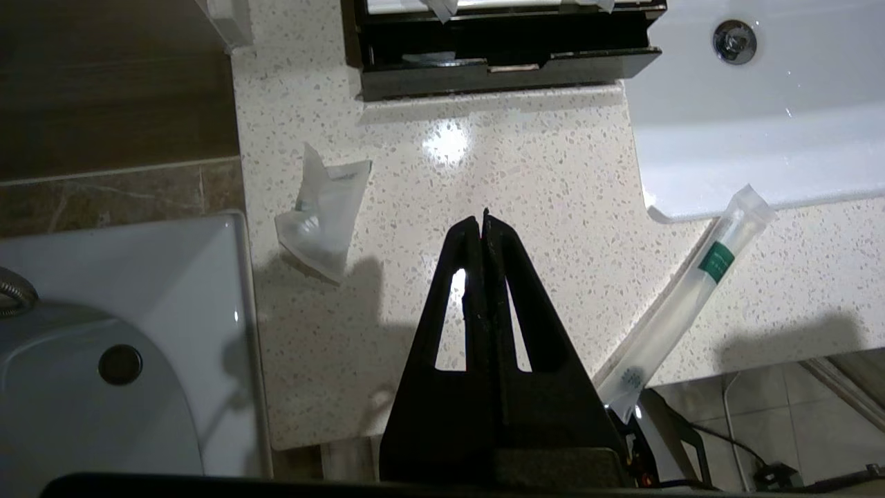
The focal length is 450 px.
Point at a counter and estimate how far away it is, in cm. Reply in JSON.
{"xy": [539, 180], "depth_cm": 36.0}
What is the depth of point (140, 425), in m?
0.92
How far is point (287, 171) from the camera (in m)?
0.34
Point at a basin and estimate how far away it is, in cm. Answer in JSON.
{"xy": [760, 131], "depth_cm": 53.6}
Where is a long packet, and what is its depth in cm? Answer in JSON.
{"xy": [681, 298], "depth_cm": 34.8}
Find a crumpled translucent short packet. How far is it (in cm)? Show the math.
Position in the image: (324, 210)
Edges: (304, 264), (330, 166)
Apparent span = √((330 − 304)² + (264 − 166)²) = 101 px
Physical span ≈ 7.3 cm
Distance from the camera = focal length × physical span ÷ apparent span = 450 × 7.3 ÷ 101 = 32.5 cm
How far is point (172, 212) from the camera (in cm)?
57.7
